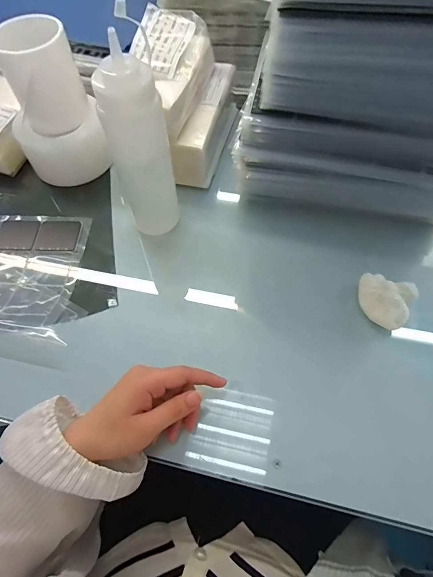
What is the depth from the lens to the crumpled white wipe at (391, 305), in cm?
39.6
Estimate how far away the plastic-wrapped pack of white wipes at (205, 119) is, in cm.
52.4
